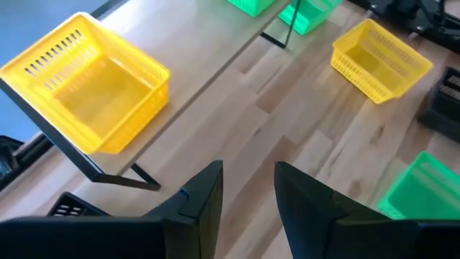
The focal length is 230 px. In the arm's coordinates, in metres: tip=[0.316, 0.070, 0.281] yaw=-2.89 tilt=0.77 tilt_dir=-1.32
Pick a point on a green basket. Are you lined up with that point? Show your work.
Green basket: at (422, 195)
Where the gripper would land if lowered vertically: (239, 218)
Offset right in the picture ≈ 0.312 m
Offset up in the picture ≈ 0.033 m
Picture right, in the arm's axes = (cos(yaw), sin(yaw)) = (cos(-2.89), sin(-2.89)) = (-0.969, -0.249)
Picture up, in the arm's axes = (-sin(yaw), cos(yaw)) = (0.249, -0.969)
Move = offset right × picture right + offset up × picture up = 0.312 × (-0.969, -0.249) + 0.033 × (0.249, -0.969) = (-0.294, -0.110) m
New position = tip + move = (0.316, 0.070) + (-0.294, -0.110) = (0.022, -0.040) m
Length of the move = √((-0.294)² + (-0.110)²) = 0.314 m
Lined up (within 0.02 m)? 0.314 ≥ 0.02, so no
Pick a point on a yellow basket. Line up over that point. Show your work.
Yellow basket: at (87, 79)
Where the gripper would land if lowered vertically: (239, 218)
Offset right in the picture ≈ -0.206 m
Offset up in the picture ≈ 0.166 m
Picture right, in the arm's axes = (cos(yaw), sin(yaw)) = (cos(-2.89), sin(-2.89)) = (-0.969, -0.249)
Picture up, in the arm's axes = (-sin(yaw), cos(yaw)) = (0.249, -0.969)
Move = offset right × picture right + offset up × picture up = -0.206 × (-0.969, -0.249) + 0.166 × (0.249, -0.969) = (0.241, -0.110) m
New position = tip + move = (0.316, 0.070) + (0.241, -0.110) = (0.557, -0.040) m
Length of the move = √(0.241² + (-0.110)²) = 0.265 m
Lined up before the move (within 0.02 m)? 0.265 ≥ 0.02, so no
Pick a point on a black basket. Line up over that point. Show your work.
Black basket: at (70, 206)
Where the gripper would land if lowered vertically: (239, 218)
Offset right in the picture ≈ -0.261 m
Offset up in the picture ≈ 0.014 m
Picture right, in the arm's axes = (cos(yaw), sin(yaw)) = (cos(-2.89), sin(-2.89)) = (-0.969, -0.249)
Picture up, in the arm's axes = (-sin(yaw), cos(yaw)) = (0.249, -0.969)
Move = offset right × picture right + offset up × picture up = -0.261 × (-0.969, -0.249) + 0.014 × (0.249, -0.969) = (0.256, 0.051) m
New position = tip + move = (0.316, 0.070) + (0.256, 0.051) = (0.572, 0.121) m
Length of the move = √(0.256² + 0.051²) = 0.261 m
Lined up before the move (within 0.02 m)? 0.261 ≥ 0.02, so no
